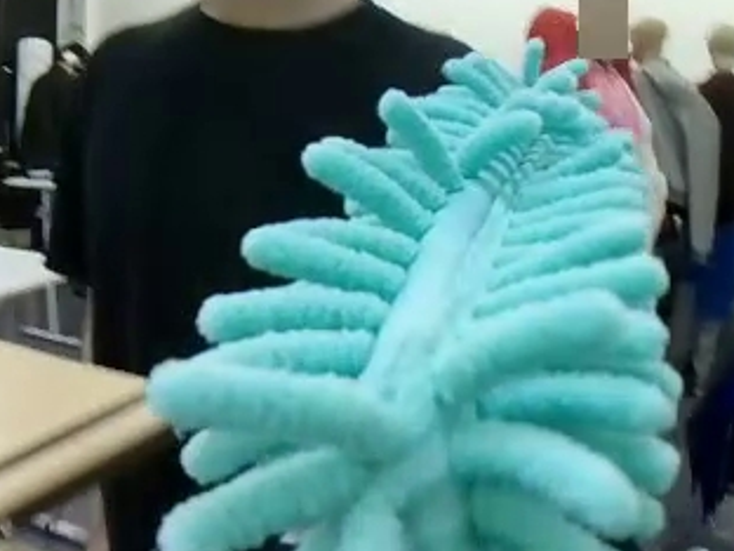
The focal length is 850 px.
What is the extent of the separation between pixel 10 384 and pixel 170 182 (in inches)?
10.85

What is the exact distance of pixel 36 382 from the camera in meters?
0.48

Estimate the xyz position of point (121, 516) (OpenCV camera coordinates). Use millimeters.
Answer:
(-254, 248, 826)

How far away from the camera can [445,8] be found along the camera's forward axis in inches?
233.26

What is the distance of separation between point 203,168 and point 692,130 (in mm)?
2786

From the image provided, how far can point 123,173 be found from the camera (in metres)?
0.73

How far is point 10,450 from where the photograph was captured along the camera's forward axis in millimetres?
390

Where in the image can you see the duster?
[448,377]

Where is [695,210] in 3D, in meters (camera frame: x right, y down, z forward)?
(1.300, -0.248, 3.184)

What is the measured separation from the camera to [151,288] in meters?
0.71

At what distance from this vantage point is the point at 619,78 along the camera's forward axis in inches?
97.45

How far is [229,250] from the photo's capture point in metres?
0.69

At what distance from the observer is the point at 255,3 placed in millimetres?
706
